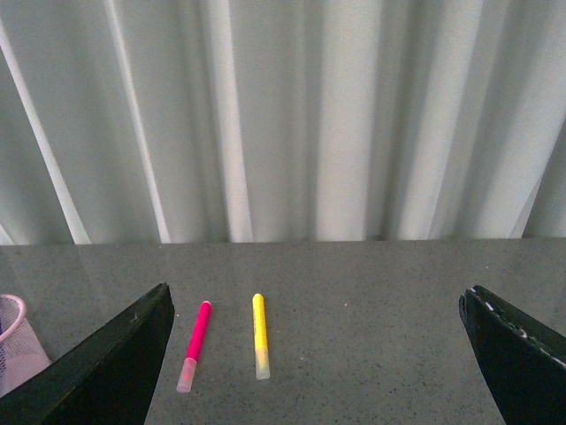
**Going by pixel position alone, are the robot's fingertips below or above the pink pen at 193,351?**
Above

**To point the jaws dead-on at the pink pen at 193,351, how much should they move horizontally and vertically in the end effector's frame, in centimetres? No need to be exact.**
12 cm left and 29 cm down

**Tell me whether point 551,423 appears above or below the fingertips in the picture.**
Below

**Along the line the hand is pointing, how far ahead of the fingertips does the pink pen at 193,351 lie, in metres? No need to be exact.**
Roughly 0.21 m

